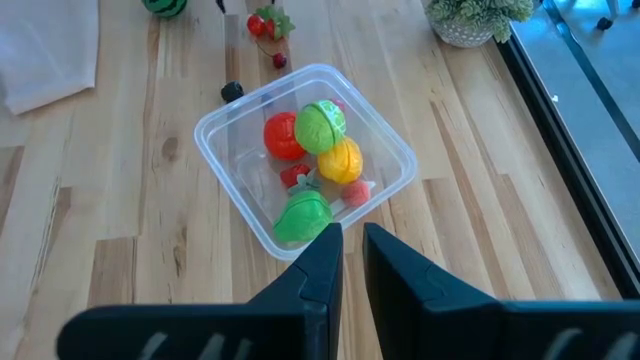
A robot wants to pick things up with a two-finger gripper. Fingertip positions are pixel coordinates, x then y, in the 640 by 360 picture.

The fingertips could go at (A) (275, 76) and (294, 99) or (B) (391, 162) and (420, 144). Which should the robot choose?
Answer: A

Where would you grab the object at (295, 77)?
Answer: [[356, 128], [381, 103]]

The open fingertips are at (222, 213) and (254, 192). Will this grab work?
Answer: Yes

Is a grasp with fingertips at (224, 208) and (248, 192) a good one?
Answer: Yes

